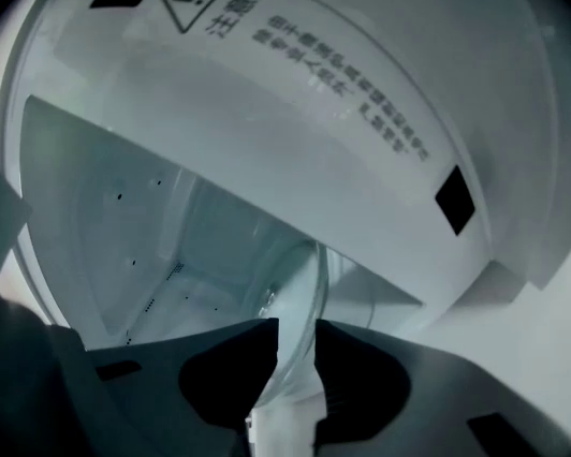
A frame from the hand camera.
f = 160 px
1. Depth of the spot at (271, 241) from the viewer in centimeters? No need to be exact. Don't use digits.
thirty-one centimetres
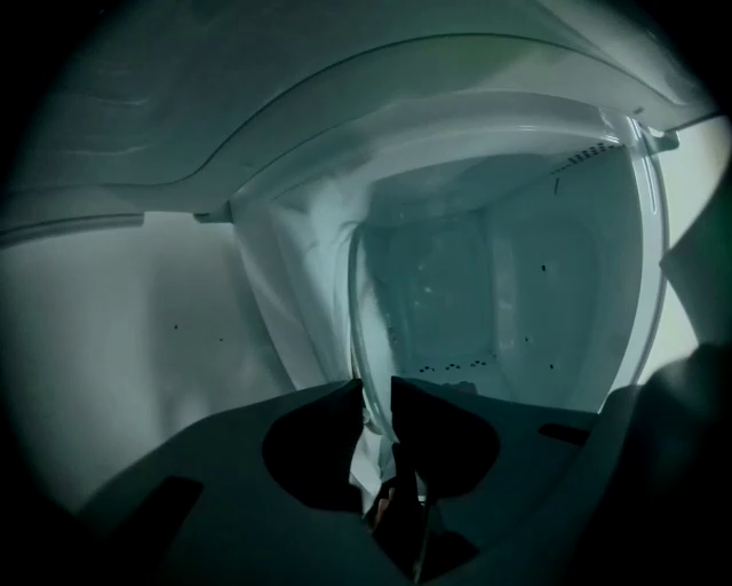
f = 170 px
2. Depth of the spot at (416, 253) from the viewer in centimeters? No need to be exact. Don't use digits.
twenty-nine centimetres
